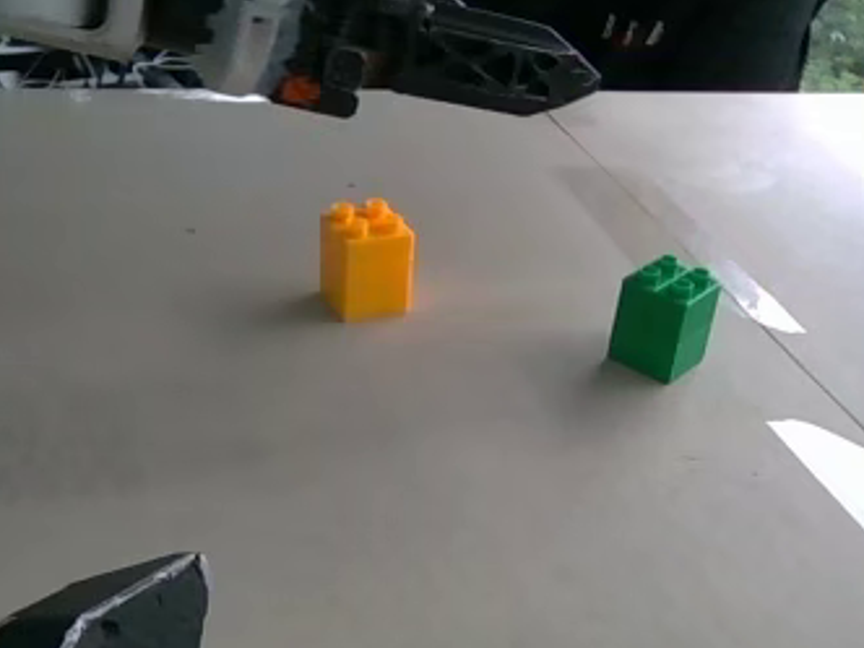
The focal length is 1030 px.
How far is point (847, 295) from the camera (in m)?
0.507
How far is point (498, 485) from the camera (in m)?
0.360
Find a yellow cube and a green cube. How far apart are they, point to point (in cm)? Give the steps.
Yellow cube: pixel (368, 245), depth ≈ 42.9 cm
Green cube: pixel (670, 300), depth ≈ 40.9 cm
Difference in the image plane ≈ 12.5 cm
Depth difference = 42.9 - 40.9 = 2.0 cm
Distance = sqrt(difference in the image plane^2 + depth difference^2) = sqrt(12.5^2 + 2.0^2) = 12.7 cm
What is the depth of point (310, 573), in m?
0.316
